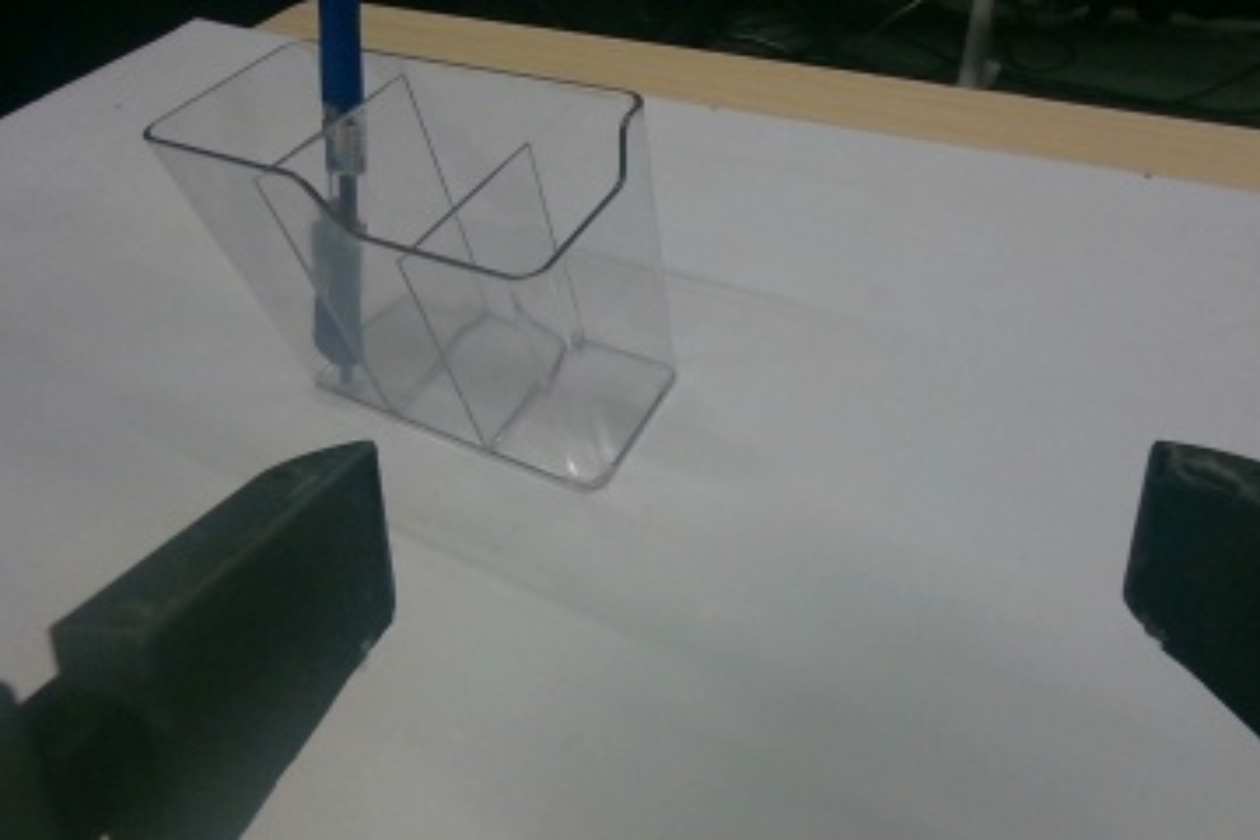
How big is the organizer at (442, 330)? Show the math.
Physical size ≈ 13.4 cm
Opposite edges: (208, 226), (664, 298)
Apparent size = √((664 - 208)² + (298 - 226)²) = 462 px
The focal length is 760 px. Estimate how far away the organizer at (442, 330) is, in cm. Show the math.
Depth = focal length · physical size / apparent size = 760 · 13.4 / 462 = 22.0 cm
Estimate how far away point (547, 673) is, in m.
0.201
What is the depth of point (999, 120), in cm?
39.3
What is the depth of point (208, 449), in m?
0.264
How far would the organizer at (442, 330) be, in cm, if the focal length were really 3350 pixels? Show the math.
Depth = focal length · physical size / apparent size = 3350 · 13.4 / 462 = 97.2 cm
